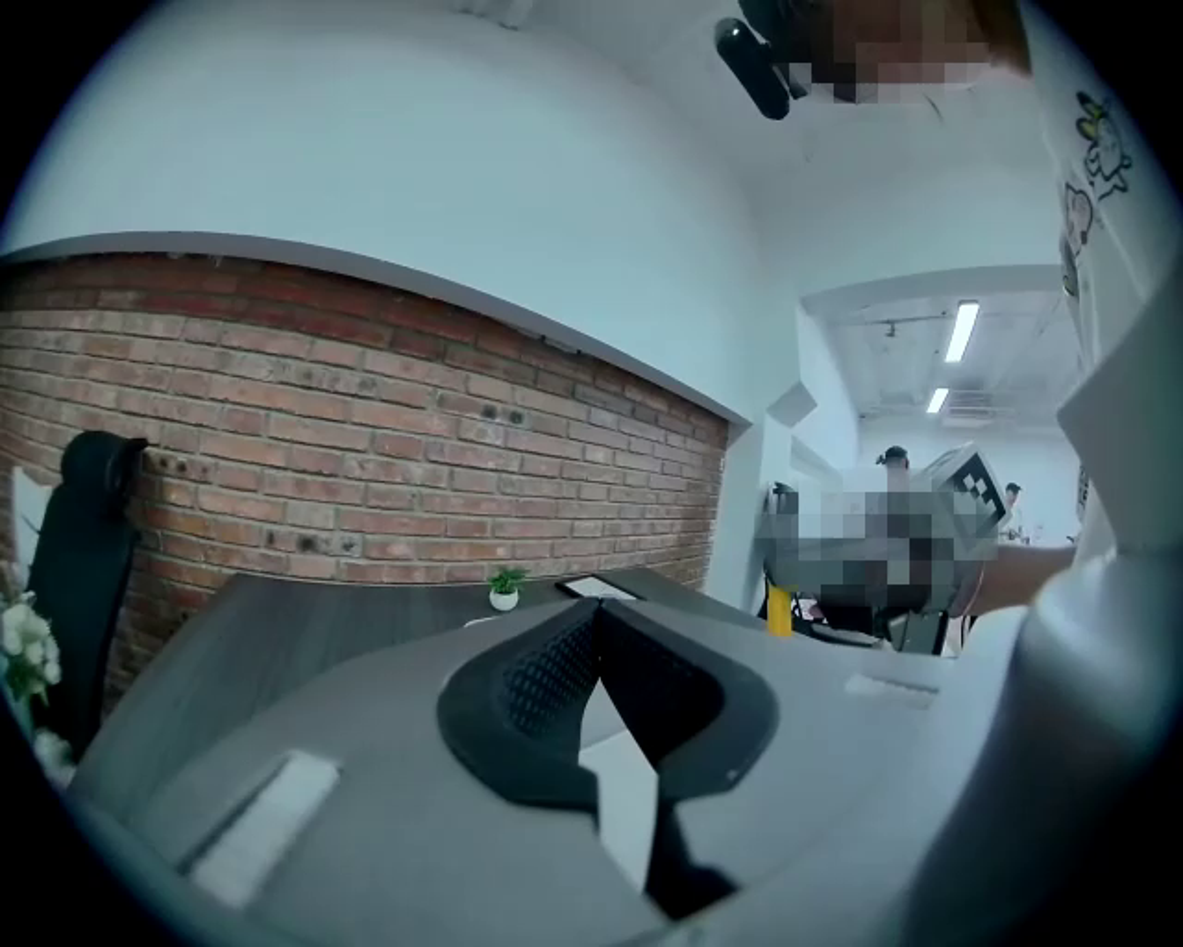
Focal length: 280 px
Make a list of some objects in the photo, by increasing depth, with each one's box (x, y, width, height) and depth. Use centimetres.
small green potted plant: [490, 568, 37, 44]; 55.7 cm
black framed tablet: [556, 575, 84, 26]; 75.2 cm

